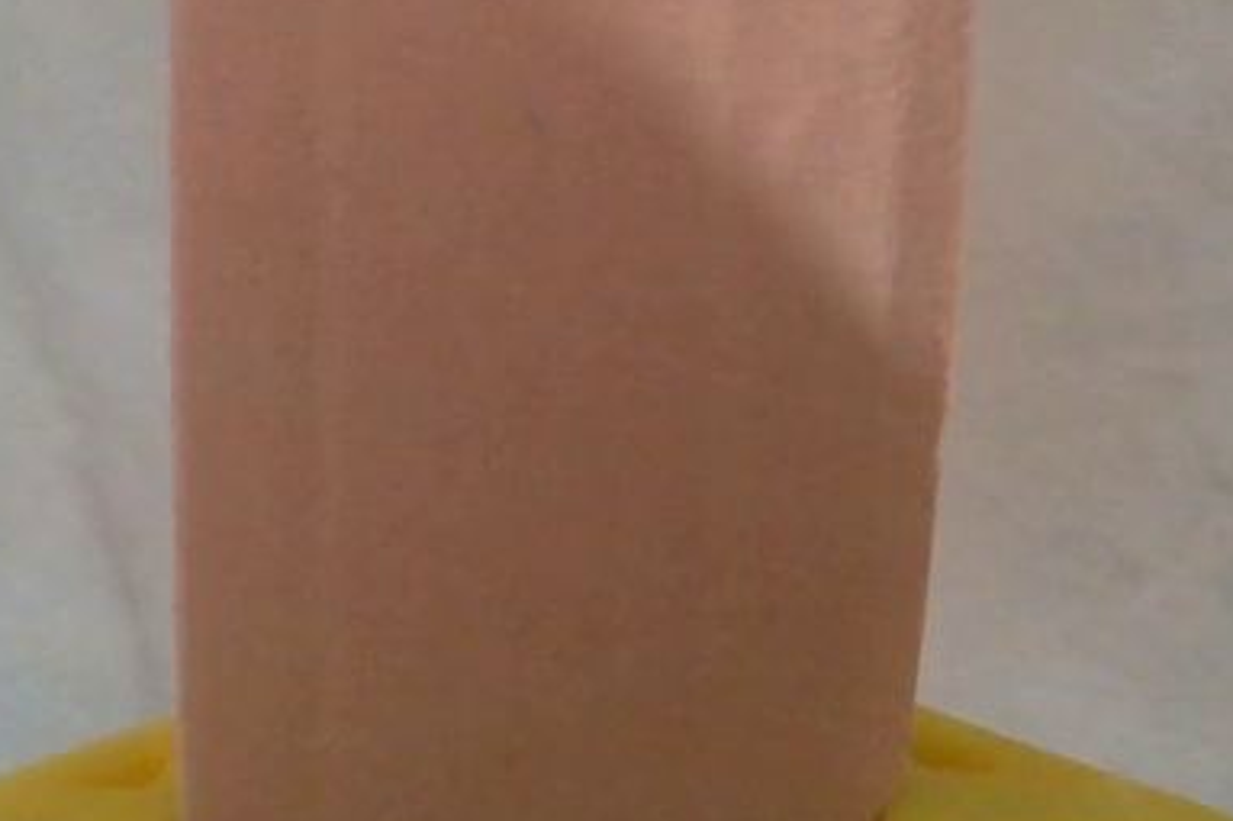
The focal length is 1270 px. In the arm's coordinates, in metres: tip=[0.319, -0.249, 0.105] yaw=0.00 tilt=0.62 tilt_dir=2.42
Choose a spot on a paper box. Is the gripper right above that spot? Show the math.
Paper box: pixel (564, 323)
Spot straight below the gripper: (523, 772)
Gap right in the image: about 0.014 m
Gap up in the image: about 0.035 m
Image right, in the arm's axes = (cos(yaw), sin(yaw)) = (cos(0.00), sin(0.00)) = (1.000, 0.000)
Image up, in the arm's axes = (-sin(yaw), cos(yaw)) = (0.000, 1.000)
Move = gap right * image right + gap up * image up = 0.014 * (1.000, 0.000) + 0.035 * (0.000, 1.000) = (0.014, 0.035) m
New position = tip + move = (0.319, -0.249) + (0.014, 0.035) = (0.333, -0.214) m
Distance to move = sqrt(0.014^2 + 0.035^2) = 0.038 m
Lined up (within 0.02 m)? 0.038 >= 0.02, so no
